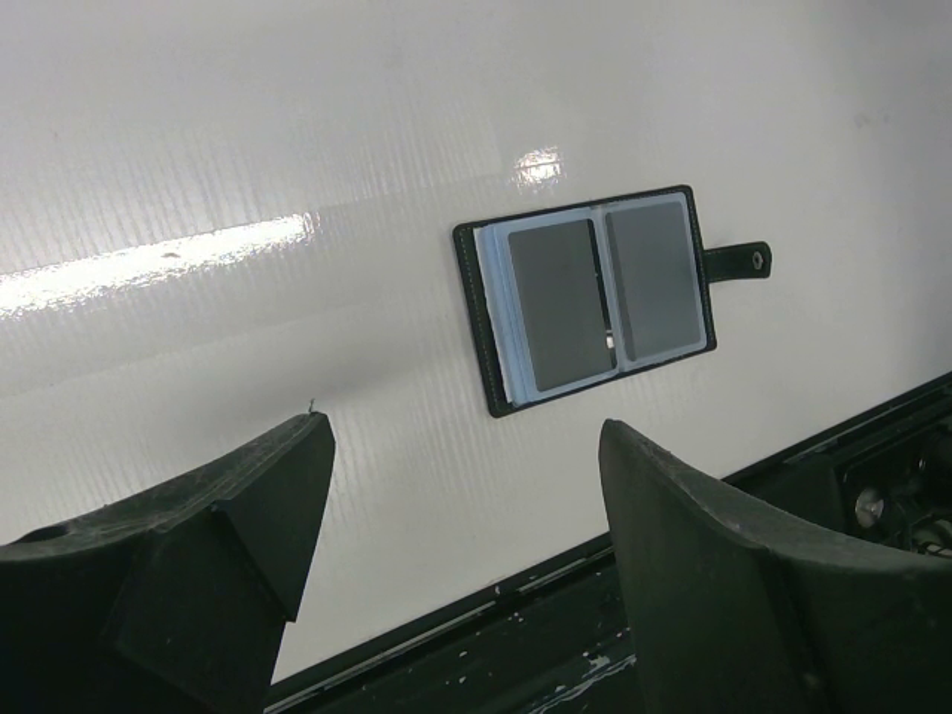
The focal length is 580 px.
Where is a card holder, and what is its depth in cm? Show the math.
Position in the image: (586, 293)
Edges: (470, 322), (771, 262)
Span in the image = sqrt((771 - 470)**2 + (322 - 262)**2) = 307 px
Real span ~ 17.3 cm
Depth = focal length * real span / span in the image = 580 * 17.3 / 307 = 32.7 cm
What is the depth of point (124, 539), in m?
0.070
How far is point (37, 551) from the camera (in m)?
0.062
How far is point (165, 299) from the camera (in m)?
0.254
